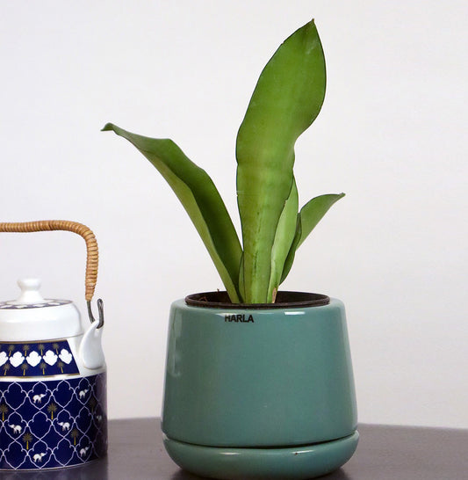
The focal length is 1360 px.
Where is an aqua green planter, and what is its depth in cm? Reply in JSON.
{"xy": [259, 390], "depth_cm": 95.7}
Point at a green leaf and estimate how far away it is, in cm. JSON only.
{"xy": [276, 147], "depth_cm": 96.8}
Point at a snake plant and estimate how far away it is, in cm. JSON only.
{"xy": [255, 176], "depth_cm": 97.5}
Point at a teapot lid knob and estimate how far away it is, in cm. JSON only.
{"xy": [29, 291], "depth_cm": 105.6}
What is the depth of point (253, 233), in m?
0.986
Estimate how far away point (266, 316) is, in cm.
95.7
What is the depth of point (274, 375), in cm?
95.8
